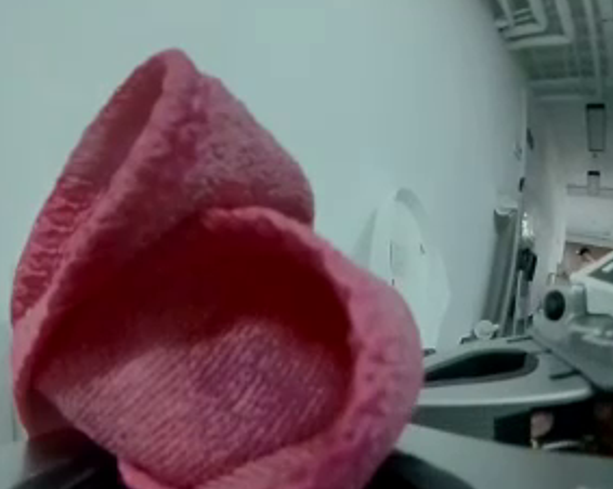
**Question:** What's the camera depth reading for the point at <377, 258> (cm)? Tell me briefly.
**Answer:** Roughly 97.3 centimetres.

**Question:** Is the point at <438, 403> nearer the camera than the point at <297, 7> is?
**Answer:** Yep

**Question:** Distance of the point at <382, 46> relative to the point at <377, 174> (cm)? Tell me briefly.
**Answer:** The distance is about 45.8 centimetres.

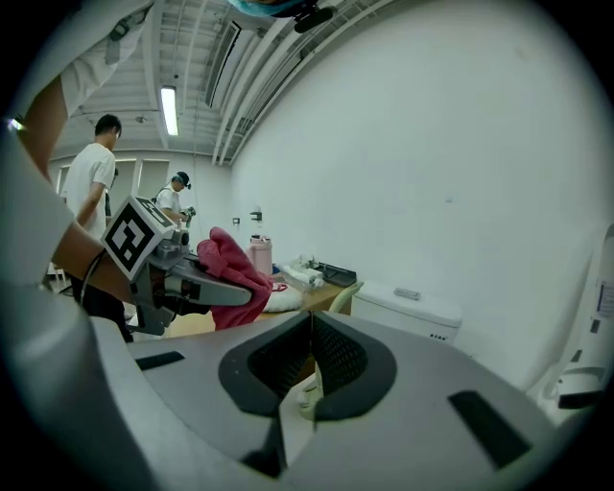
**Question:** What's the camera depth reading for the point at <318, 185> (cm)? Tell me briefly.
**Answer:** Roughly 93.8 centimetres.

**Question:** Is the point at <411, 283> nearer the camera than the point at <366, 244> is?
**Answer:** Yep

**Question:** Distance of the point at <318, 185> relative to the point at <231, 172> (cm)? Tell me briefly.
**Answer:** The distance is about 365.6 centimetres.

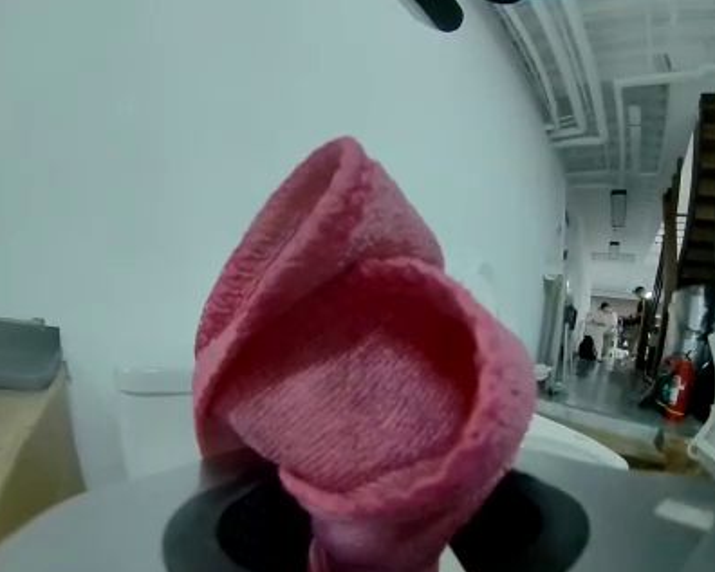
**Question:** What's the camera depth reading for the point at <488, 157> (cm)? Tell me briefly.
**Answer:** Roughly 114.4 centimetres.

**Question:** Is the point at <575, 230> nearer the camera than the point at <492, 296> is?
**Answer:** Nope

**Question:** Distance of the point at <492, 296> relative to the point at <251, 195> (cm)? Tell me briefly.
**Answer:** The distance is about 99.5 centimetres.

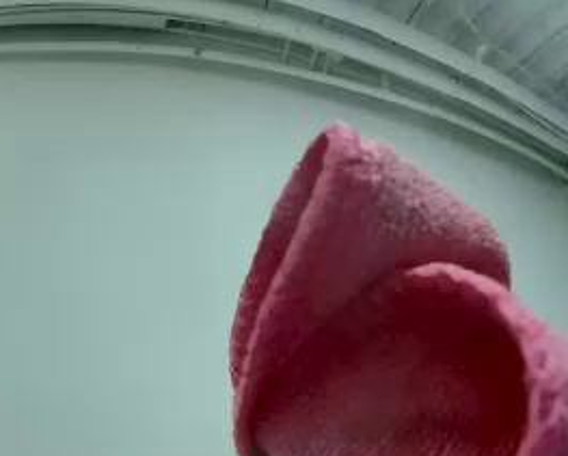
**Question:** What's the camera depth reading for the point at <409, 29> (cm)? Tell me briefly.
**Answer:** Roughly 136.7 centimetres.

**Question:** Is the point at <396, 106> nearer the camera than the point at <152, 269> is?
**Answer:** Nope

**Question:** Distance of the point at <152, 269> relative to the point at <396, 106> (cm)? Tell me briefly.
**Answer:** The distance is about 154.1 centimetres.

